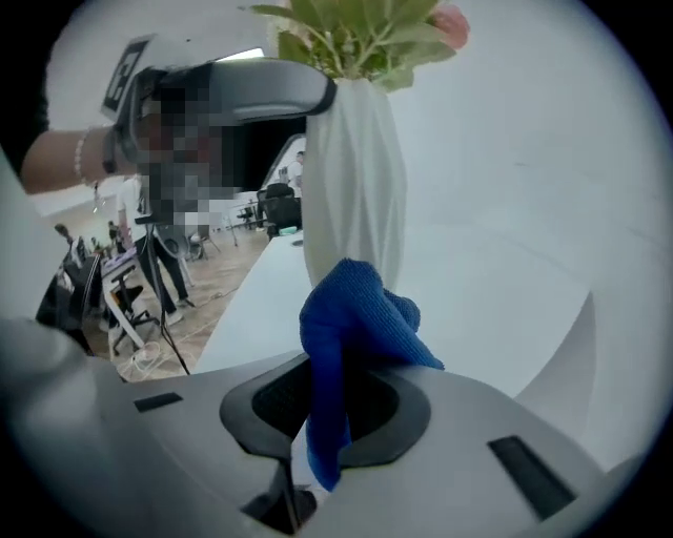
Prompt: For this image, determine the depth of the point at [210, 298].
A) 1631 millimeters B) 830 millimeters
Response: A

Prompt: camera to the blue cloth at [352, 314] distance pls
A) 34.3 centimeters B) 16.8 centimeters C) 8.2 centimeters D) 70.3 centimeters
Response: C

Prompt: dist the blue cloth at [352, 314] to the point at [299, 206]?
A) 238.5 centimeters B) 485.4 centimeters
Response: A

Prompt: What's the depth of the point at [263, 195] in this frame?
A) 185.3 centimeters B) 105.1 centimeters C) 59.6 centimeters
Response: A

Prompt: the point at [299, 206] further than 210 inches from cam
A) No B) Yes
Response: A

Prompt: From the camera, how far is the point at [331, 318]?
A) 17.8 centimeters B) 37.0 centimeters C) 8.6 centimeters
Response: C

